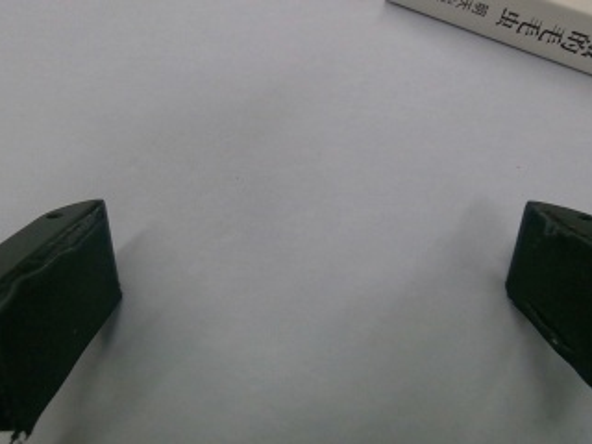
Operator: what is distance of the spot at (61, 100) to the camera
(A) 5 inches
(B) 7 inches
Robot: A
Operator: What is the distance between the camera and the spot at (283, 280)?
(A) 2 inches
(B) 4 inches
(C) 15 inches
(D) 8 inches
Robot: B
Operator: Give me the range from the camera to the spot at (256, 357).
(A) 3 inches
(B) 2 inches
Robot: A
